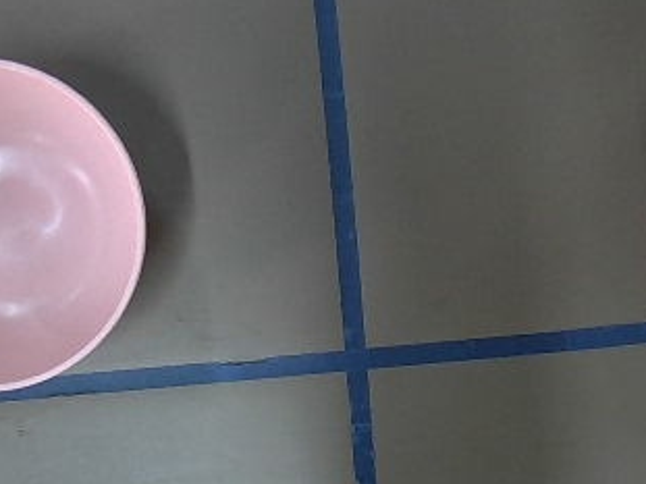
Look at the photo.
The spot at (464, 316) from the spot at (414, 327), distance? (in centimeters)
2.4 centimetres
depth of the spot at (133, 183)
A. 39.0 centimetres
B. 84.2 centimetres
A. 39.0 centimetres
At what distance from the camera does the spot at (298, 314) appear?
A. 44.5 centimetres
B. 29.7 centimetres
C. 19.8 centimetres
A. 44.5 centimetres
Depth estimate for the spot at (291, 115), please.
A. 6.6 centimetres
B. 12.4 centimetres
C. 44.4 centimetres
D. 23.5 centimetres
C. 44.4 centimetres
